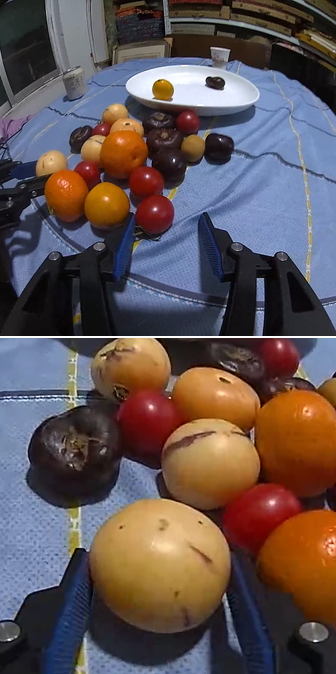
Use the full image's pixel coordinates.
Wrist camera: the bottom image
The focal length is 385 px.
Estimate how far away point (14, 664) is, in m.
0.07
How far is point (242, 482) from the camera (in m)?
0.15
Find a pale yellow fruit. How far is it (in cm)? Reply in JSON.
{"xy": [161, 564], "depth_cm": 9.9}
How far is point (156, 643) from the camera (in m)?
0.12
